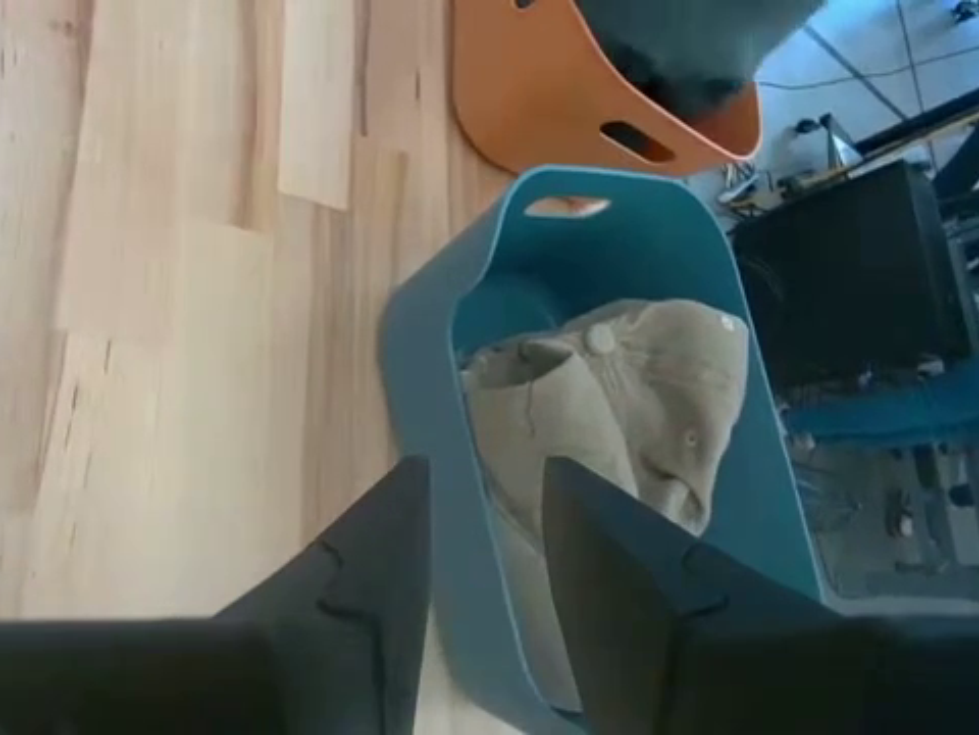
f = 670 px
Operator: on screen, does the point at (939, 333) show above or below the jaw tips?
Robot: Above
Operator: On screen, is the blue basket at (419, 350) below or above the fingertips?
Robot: Above
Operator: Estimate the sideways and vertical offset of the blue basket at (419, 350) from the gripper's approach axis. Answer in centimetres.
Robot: 1.7 centimeters left and 4.6 centimeters down
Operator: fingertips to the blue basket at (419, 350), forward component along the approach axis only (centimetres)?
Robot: 20.5 centimeters
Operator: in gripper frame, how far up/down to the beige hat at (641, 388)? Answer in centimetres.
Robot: 7.0 centimeters down
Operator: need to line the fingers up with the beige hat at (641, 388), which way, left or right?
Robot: Right
